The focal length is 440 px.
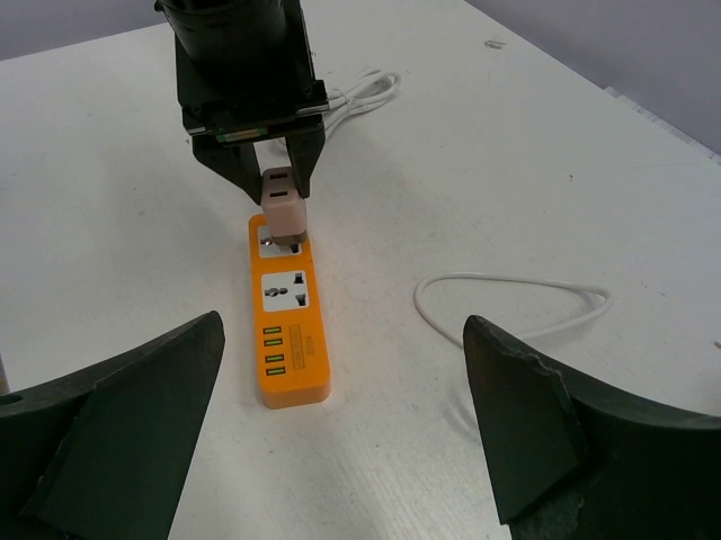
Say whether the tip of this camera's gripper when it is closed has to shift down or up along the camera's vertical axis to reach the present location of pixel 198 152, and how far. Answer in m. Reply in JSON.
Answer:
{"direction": "up", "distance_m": 0.089}

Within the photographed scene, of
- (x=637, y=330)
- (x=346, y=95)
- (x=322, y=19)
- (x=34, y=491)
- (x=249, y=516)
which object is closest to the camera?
(x=34, y=491)

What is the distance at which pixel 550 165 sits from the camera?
0.480 meters

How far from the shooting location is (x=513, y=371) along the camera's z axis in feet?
0.338

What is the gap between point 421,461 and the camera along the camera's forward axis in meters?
0.300

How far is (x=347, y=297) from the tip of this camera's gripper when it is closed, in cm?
22.1

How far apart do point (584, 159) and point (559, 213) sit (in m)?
0.097

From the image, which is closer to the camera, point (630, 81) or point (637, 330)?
point (637, 330)

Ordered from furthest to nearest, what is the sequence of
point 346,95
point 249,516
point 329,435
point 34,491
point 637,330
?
point 346,95, point 637,330, point 329,435, point 249,516, point 34,491

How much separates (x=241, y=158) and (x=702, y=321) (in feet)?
1.312

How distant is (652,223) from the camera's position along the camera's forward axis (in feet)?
1.444

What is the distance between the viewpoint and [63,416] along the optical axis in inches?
2.79

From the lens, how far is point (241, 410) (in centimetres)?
31.3

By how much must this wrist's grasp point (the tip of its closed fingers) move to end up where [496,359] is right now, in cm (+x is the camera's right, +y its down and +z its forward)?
(4.2, 0.5, -3.4)

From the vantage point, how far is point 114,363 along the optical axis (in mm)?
99

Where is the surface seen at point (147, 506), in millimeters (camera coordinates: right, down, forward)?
(-48, 52, 99)

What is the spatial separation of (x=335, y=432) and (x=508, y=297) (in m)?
0.186

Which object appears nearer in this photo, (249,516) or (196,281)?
(249,516)

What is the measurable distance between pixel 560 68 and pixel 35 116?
0.649 metres

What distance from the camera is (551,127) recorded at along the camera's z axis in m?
0.519

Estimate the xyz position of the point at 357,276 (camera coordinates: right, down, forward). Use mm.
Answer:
(-3, 0, 383)

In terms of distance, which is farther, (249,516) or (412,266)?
(412,266)

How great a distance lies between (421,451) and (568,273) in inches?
8.39

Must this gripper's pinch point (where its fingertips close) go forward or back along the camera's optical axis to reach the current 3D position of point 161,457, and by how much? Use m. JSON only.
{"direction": "back", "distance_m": 0.044}

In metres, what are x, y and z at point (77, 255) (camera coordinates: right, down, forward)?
(-0.246, -0.018, 0.380)

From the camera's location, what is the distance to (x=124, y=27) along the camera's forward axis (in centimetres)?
62.3

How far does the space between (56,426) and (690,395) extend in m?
0.411
